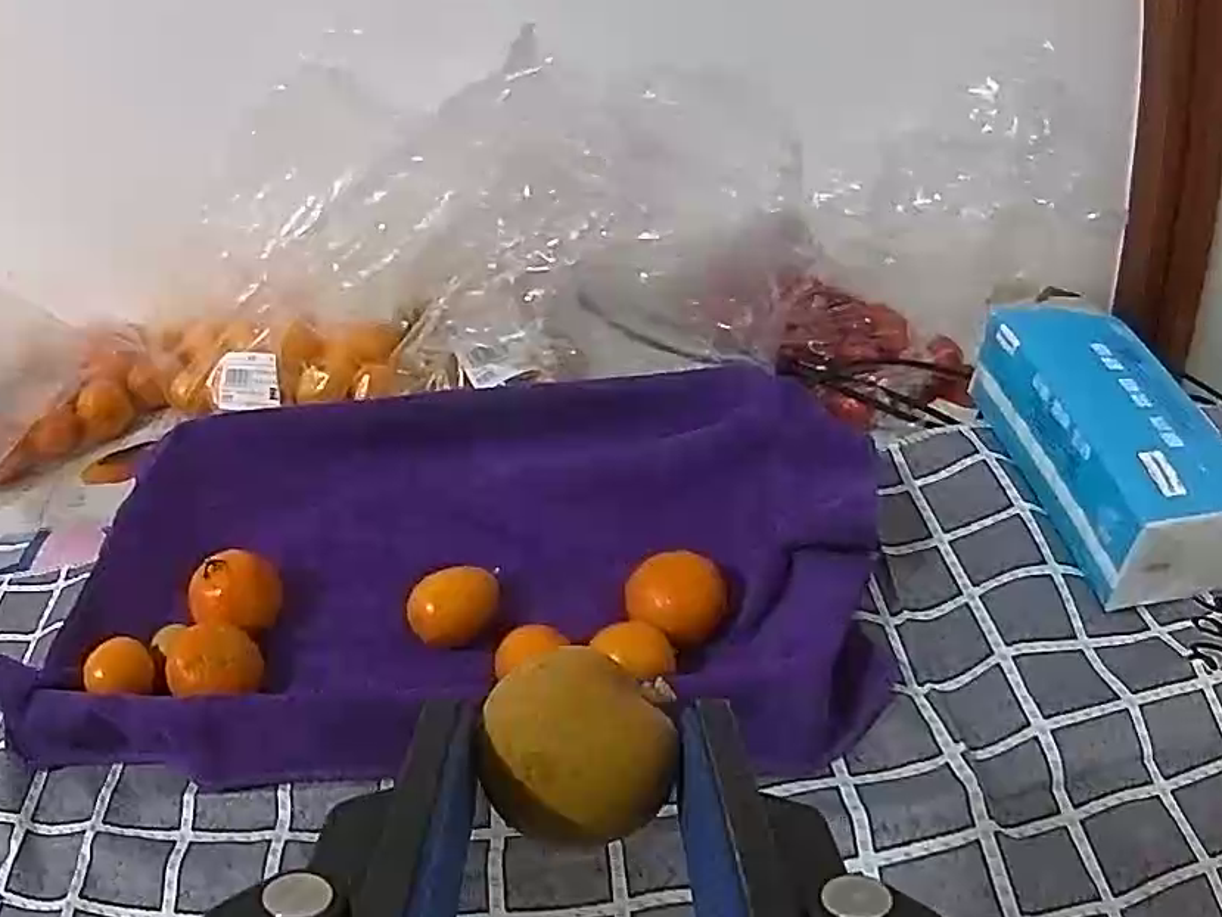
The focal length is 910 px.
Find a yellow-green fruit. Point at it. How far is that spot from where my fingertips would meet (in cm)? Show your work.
Where the fingertips would meet: pixel (583, 745), depth ≈ 12.9 cm
Yellow-green fruit: pixel (577, 743), depth ≈ 11.2 cm
Ahead = object depth - fingertip depth = 11.2 - 12.9 = -1.7 cm
Right of the fingertips ≈ -0.1 cm
Down from the fingertips ≈ -0.5 cm
Distance = sqrt(ahead^2 + right^2 + down^2) = sqrt((-1.7)^2 + (-0.1)^2 + (-0.5)^2) = 1.8 cm
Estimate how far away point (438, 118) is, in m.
0.520
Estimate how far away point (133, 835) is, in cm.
32.0
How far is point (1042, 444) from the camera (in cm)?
39.0
